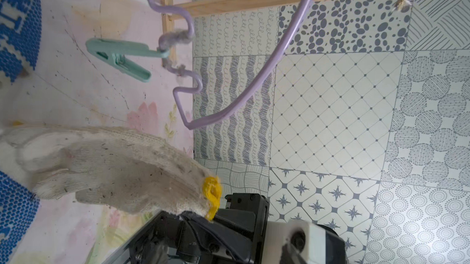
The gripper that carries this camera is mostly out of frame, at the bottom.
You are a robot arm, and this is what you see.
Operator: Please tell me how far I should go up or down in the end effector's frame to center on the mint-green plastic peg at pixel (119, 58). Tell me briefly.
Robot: A correction of 6.5 cm up.
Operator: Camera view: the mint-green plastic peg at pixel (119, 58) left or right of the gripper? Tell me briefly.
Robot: I'd say left.
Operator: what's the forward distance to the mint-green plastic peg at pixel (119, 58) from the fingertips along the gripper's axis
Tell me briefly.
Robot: 14.3 cm or so.
